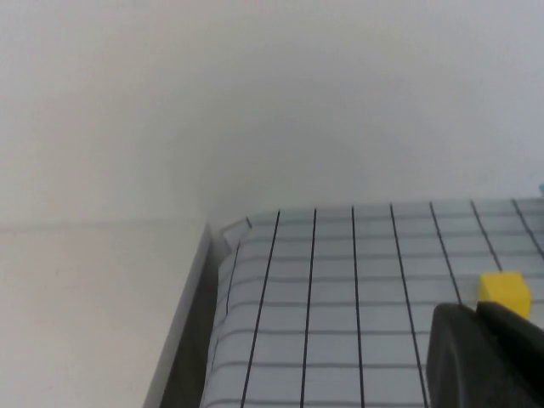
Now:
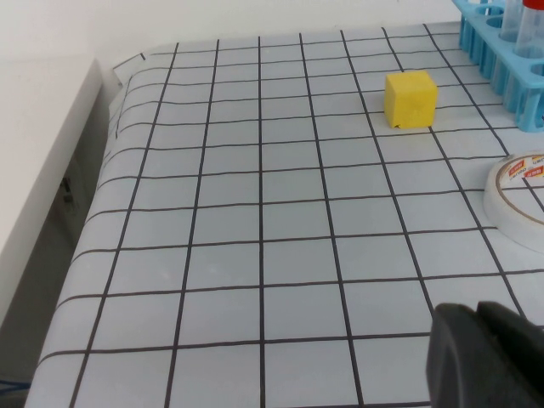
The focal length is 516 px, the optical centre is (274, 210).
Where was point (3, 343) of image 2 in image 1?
out of view
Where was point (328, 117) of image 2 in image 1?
[422, 306]
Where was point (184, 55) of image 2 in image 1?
[285, 225]
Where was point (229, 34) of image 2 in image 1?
[326, 204]
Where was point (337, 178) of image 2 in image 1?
hidden
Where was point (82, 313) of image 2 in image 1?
out of view
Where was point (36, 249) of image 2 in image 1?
out of view
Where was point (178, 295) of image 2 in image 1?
out of view
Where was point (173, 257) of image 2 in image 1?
out of view
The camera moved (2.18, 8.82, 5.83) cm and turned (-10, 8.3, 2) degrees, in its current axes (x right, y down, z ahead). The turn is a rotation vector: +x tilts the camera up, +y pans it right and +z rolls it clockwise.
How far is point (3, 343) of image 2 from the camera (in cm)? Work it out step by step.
In image 1: out of view, so can't triangulate
Depth ≈ 50.6 cm
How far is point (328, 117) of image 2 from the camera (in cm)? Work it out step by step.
In image 1: (422, 306)
Lens distortion: small
Corrected for the turn = (422, 306) rotated by (10, -8.3, -2) degrees = (344, 210)
Disparity in y = 210 - 117 = 93 px
Pixels from centre = 210 - 210 = 0 px
Depth = (focal length × move down - pixels from centre × move ahead) / disparity = (516 × 8.82 - 0 × 5.83) / 93 = (4551.12 - 0) / 93 = 4551.12 / 93 = 48.9 cm
